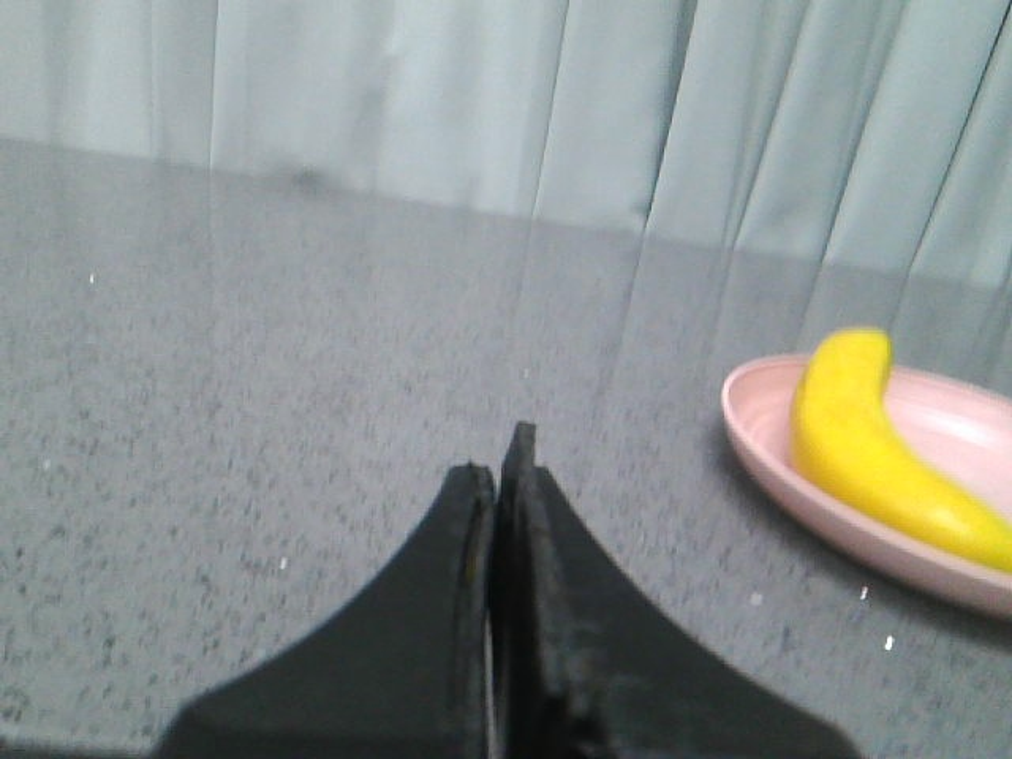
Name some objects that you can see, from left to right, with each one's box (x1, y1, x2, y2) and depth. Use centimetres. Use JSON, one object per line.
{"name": "white curtain", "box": [0, 0, 1012, 286], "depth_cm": 76.2}
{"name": "pink plate", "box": [721, 356, 1012, 617], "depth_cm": 40.4}
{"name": "yellow banana", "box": [791, 329, 1012, 572], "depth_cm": 30.3}

